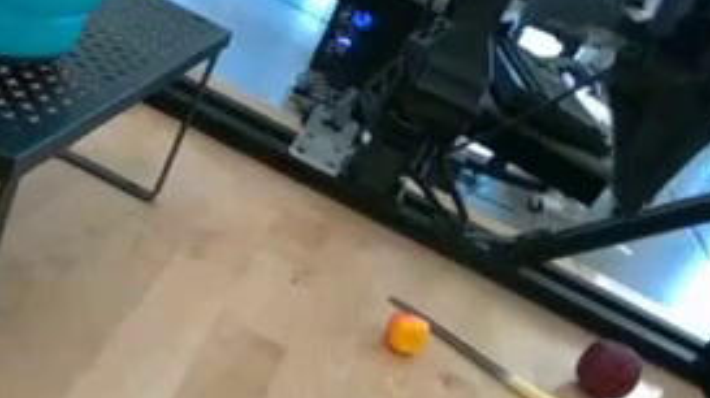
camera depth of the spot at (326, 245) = 697 millimeters
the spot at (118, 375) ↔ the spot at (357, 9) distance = 897 millimeters
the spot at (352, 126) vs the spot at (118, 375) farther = the spot at (352, 126)
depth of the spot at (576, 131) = 1169 millimeters
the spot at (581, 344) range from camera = 779 millimeters
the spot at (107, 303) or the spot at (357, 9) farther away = the spot at (357, 9)
